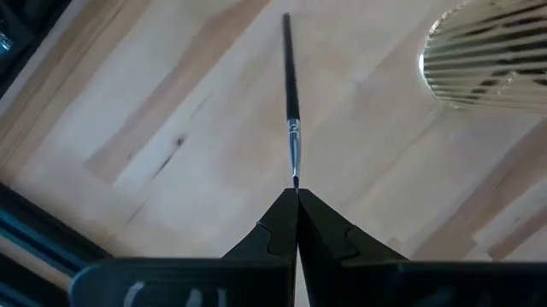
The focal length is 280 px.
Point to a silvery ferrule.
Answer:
[295, 146]

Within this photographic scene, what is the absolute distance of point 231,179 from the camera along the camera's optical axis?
22.3cm

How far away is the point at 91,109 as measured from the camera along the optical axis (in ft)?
0.66

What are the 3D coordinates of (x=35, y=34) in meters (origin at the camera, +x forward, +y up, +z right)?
(0.180, 0.080, -0.158)

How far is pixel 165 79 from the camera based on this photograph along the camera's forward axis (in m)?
0.20

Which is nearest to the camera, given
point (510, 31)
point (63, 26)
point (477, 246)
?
point (510, 31)

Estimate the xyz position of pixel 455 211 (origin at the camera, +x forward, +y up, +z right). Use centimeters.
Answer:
(24.5, -5.0, 16.1)

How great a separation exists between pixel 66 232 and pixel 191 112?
141 millimetres

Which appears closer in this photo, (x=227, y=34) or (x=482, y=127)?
(x=227, y=34)

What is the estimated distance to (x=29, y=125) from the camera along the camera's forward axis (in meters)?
0.20

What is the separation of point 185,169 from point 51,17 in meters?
0.13

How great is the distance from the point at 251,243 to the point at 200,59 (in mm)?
170

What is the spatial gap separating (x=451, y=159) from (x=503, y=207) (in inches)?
2.91

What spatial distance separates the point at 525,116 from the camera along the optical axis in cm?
22.7

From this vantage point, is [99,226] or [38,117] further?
[99,226]

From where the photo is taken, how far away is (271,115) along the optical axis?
0.21 metres

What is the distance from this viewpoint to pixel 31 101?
0.650 feet

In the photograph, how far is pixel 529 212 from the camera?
251 millimetres
